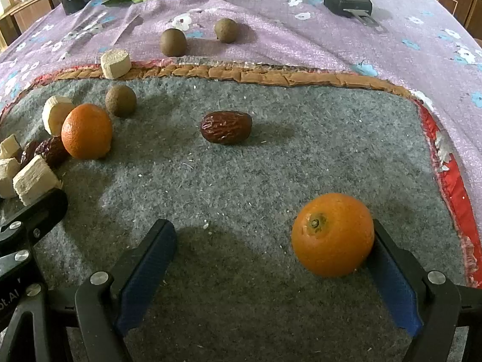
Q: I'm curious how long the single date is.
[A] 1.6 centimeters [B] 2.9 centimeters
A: [B] 2.9 centimeters
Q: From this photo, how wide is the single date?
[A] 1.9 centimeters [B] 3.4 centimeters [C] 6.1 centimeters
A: [A] 1.9 centimeters
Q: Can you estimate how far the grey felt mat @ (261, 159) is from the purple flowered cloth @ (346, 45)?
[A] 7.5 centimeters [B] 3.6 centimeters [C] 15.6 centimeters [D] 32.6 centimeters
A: [C] 15.6 centimeters
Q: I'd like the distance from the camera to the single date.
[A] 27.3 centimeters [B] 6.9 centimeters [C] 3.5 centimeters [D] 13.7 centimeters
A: [D] 13.7 centimeters
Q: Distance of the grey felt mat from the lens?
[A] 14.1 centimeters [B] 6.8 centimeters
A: [A] 14.1 centimeters
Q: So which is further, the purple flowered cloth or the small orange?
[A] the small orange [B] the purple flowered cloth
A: [B] the purple flowered cloth
